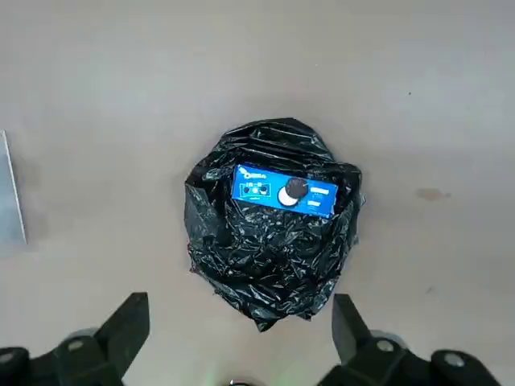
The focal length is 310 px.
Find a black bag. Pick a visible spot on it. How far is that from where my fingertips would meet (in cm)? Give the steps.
Where the fingertips would meet: pixel (242, 298), depth: about 15.6 cm
Black bag: pixel (270, 260), depth: about 62.8 cm
Ahead = object depth - fingertip depth = 62.8 - 15.6 = 47.2 cm
Right of the fingertips: about 3.2 cm
Down from the fingertips: about 7.7 cm
Total distance = sqrt(ahead^2 + right^2 + down^2) = sqrt(47.2^2 + 3.2^2 + 7.7^2) = 47.9 cm
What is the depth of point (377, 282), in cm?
64.2
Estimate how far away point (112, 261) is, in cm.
64.4
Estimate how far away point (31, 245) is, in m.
0.639
